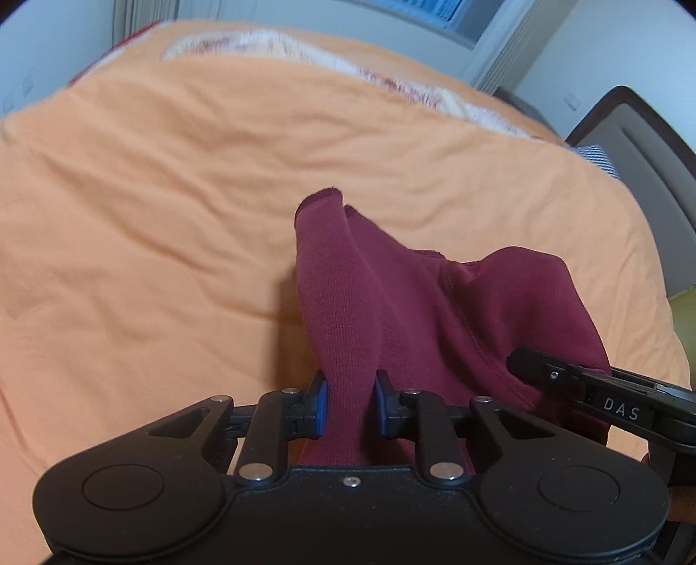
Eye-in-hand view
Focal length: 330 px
[request] Out of the spot at pixel column 370, row 103 and the spot at pixel column 481, row 429, which is closer in?
(A) the spot at pixel column 481, row 429 (B) the spot at pixel column 370, row 103
[reply] A
[request] Depth to the spot at pixel column 270, row 454, please.
(A) 7 centimeters (B) 14 centimeters
[reply] A
[request] How far away does the spot at pixel column 392, row 162 sit from the point where this was shot?
(A) 65 centimeters (B) 45 centimeters (C) 96 centimeters
[reply] B
[request] farther from camera: the spot at pixel column 390, row 95 or the spot at pixel column 500, row 82?
(A) the spot at pixel column 390, row 95 (B) the spot at pixel column 500, row 82
[reply] B
[request] So how far away from us is the spot at pixel column 175, row 330 in this picture?
(A) 11 centimeters (B) 5 centimeters (C) 24 centimeters
[reply] C
[request] What's the as-the-crow-flies distance from the spot at pixel column 175, row 330 to the spot at pixel column 370, row 103?
(A) 47 centimeters (B) 28 centimeters
[reply] A
